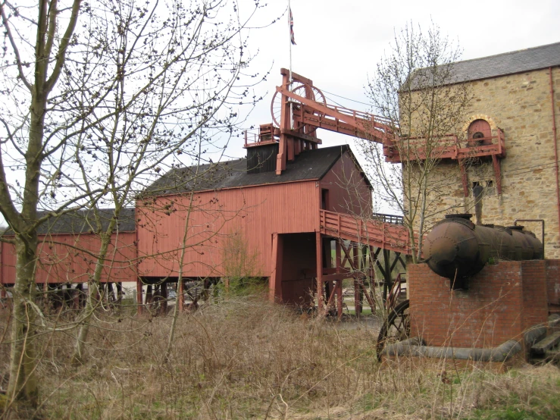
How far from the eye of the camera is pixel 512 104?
712 inches

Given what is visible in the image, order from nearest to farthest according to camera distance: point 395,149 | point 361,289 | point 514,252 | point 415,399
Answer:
point 415,399
point 514,252
point 395,149
point 361,289

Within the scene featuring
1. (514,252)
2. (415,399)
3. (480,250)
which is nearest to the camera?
(415,399)

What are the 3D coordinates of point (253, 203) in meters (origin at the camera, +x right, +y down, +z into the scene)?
(-1.18, -0.29, 23.17)

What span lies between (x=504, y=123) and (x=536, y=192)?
2.72m

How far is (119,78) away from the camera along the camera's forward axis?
5504 mm

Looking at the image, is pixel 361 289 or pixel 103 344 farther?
pixel 361 289

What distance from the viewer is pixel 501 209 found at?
17.8 meters

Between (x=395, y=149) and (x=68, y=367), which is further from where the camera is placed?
(x=395, y=149)

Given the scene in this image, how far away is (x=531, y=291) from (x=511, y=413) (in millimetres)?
3722

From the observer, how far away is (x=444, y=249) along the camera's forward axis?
25.2 ft

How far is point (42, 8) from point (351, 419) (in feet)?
17.7

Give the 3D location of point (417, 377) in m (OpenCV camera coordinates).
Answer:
(1.61, 1.97, 6.08)

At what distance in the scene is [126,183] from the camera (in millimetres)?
5527

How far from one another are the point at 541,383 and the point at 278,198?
1711cm

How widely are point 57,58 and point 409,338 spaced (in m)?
6.60

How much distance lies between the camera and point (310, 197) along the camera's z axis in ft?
71.5

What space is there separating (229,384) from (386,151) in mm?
9445

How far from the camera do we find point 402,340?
9.38 metres

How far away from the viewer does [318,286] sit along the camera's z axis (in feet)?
64.8

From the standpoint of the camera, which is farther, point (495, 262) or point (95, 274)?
point (495, 262)

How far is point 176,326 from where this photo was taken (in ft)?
33.9

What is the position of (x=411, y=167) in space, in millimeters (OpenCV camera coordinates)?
(3402, -1105, 13391)
